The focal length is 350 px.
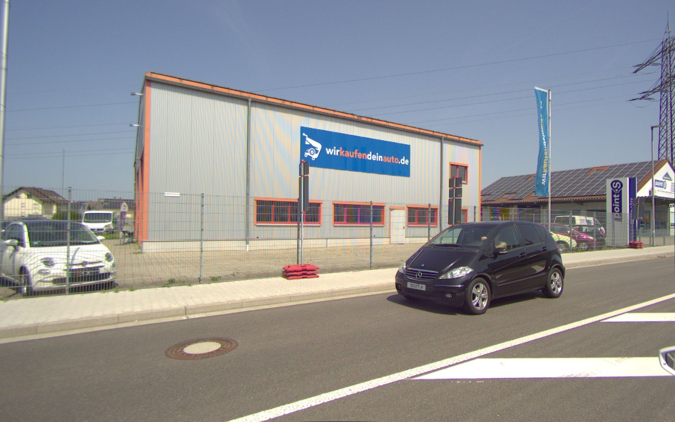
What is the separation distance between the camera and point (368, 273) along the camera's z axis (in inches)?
370

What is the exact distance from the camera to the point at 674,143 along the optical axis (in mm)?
52734

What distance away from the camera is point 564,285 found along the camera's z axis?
25.1 feet

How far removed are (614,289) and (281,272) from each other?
305 inches

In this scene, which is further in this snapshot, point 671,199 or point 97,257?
point 671,199

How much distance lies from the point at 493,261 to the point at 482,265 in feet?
0.71

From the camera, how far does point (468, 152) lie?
2627 cm

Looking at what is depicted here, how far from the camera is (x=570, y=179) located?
44.6m

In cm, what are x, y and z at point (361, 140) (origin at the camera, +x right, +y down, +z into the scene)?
(132, -428, 2097)

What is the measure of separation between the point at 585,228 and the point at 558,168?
36.9 metres

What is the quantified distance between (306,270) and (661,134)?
6953 centimetres

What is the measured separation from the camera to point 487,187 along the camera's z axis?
2132 inches

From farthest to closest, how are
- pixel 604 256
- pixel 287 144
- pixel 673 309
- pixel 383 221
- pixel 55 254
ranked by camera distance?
pixel 383 221 > pixel 287 144 > pixel 604 256 > pixel 55 254 > pixel 673 309

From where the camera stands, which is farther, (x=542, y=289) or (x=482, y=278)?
(x=542, y=289)

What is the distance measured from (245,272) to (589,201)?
42.1 m

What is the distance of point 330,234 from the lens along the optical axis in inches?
778

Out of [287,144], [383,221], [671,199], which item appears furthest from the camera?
[671,199]

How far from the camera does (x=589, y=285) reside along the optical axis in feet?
27.2

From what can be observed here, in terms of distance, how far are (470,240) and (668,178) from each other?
168ft

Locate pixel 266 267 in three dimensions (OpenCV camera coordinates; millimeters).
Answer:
(-2306, 1616, 10895)

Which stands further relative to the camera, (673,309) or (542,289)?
(542,289)

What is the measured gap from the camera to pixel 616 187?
2401 cm

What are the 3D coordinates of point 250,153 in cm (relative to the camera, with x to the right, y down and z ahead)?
(-449, -289, 1739)
